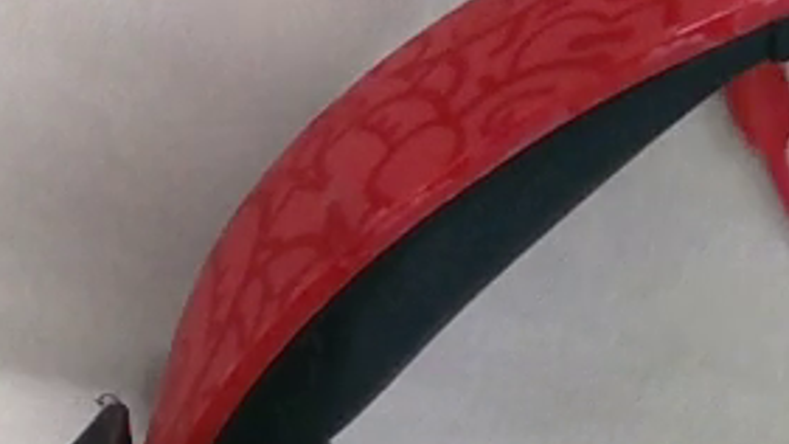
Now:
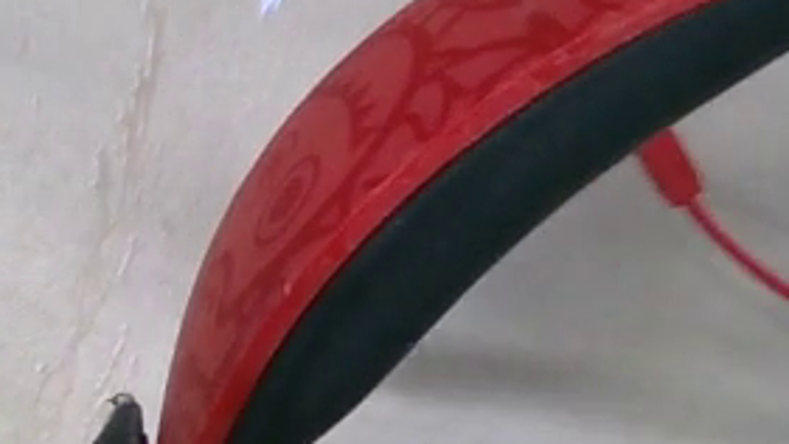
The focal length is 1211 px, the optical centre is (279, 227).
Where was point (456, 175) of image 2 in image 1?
moved
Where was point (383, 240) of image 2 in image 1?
moved
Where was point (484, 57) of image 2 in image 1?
moved
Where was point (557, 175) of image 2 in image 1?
on the gripper
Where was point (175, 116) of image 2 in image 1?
out of view
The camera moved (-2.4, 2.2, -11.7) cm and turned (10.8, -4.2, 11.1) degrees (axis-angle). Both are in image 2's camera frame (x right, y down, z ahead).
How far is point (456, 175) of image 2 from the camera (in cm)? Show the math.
Same point in image 1: it moved, so can't triangulate
Depth by eye ~ 10.3 cm
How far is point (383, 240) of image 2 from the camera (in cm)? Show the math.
Same point in image 1: it moved, so can't triangulate
Depth by eye ~ 10.6 cm
